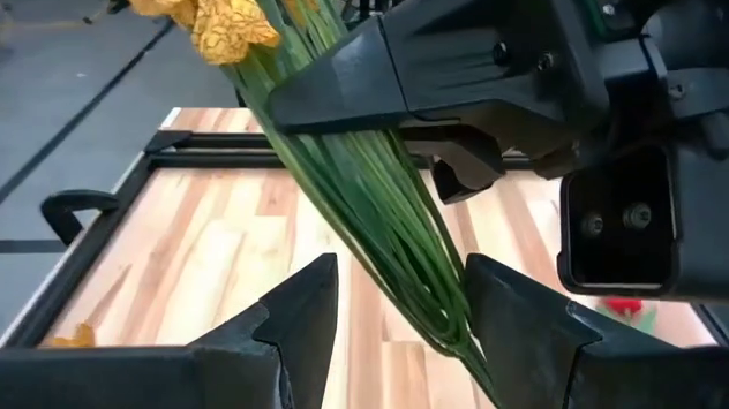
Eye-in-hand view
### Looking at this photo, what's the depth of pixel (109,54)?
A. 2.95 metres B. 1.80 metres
A. 2.95 metres

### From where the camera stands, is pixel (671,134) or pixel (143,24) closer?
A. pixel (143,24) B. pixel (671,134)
B. pixel (671,134)

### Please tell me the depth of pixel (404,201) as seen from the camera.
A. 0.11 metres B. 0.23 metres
A. 0.11 metres

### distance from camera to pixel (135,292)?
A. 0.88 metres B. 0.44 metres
B. 0.44 metres

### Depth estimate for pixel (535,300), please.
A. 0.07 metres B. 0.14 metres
A. 0.07 metres

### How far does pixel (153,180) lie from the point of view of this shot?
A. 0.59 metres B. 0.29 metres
A. 0.59 metres

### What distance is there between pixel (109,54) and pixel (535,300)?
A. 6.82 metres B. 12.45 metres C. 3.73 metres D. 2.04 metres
C. 3.73 metres

